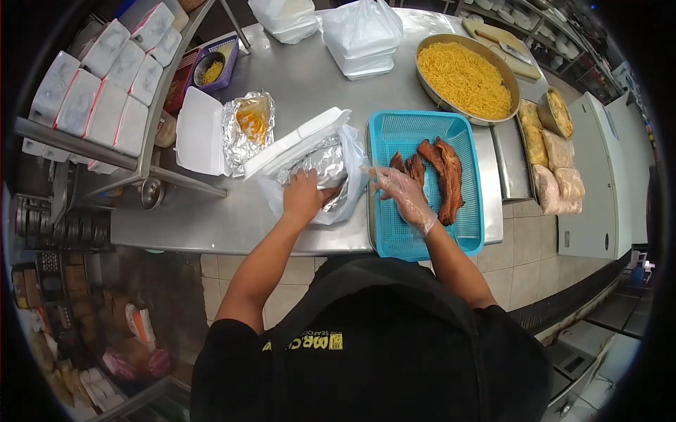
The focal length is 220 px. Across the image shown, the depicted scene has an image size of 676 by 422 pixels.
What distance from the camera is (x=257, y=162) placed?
0.44 meters

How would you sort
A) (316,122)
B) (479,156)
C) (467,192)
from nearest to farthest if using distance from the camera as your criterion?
(316,122)
(467,192)
(479,156)

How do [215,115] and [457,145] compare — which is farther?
[215,115]

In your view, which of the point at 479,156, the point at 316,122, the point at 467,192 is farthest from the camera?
the point at 479,156

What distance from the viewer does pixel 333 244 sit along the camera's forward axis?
2.073ft

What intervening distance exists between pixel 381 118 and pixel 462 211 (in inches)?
14.27

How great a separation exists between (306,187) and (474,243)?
47.6cm

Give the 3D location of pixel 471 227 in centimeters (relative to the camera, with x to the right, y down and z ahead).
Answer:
(39.2, 3.1, 52.5)

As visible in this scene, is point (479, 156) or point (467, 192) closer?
point (467, 192)

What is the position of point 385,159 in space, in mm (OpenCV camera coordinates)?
(154, -170, 617)

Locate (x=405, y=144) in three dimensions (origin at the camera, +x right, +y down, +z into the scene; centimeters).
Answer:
(22.1, -22.1, 60.9)

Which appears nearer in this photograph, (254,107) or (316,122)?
(316,122)

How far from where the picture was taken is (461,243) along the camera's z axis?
0.55 m

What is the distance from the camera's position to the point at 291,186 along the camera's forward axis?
53.1 cm

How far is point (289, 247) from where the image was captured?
44.7 cm

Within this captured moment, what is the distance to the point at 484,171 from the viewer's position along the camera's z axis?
0.61 m

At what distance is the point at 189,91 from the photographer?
0.48 m

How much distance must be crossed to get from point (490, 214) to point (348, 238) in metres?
0.49

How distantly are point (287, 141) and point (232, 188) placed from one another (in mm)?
336

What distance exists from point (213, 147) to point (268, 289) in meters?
0.53

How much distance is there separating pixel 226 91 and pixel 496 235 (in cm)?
116.5

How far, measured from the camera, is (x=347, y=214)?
0.56m

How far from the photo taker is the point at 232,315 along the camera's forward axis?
0.28 m
